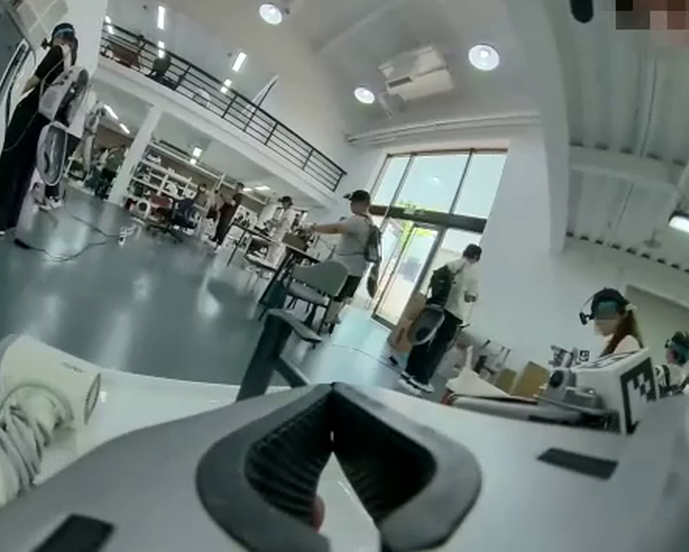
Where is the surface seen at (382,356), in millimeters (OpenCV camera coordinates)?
(481, 1005, 2853)

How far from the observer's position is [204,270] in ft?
9.17

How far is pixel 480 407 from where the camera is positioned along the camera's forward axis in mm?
150

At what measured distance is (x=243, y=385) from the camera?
0.31m

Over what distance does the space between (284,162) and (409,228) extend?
3.53 metres

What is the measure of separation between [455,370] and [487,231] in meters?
2.34

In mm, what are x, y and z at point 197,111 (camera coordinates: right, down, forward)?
(-3145, -3568, 3882)

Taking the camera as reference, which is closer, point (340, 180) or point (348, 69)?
point (348, 69)

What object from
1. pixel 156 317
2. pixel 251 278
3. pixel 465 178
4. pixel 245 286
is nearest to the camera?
pixel 156 317

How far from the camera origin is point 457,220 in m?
4.49

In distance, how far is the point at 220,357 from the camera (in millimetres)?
1291

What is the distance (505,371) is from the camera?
2779 millimetres

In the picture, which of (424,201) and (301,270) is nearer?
(301,270)

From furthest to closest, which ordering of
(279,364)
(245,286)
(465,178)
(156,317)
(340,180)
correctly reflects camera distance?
(340,180) → (465,178) → (245,286) → (156,317) → (279,364)

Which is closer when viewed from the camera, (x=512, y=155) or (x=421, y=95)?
(x=512, y=155)

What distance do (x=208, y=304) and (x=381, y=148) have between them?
6082 millimetres

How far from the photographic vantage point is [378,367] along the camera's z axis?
7.955ft

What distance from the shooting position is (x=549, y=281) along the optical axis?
282.0 centimetres

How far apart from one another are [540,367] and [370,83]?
691.2cm

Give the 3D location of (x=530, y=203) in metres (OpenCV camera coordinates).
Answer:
(3.079, -1.170, 3.240)

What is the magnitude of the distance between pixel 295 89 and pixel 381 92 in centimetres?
242.7

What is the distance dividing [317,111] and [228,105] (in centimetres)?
250.6

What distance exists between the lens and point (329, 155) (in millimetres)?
6483
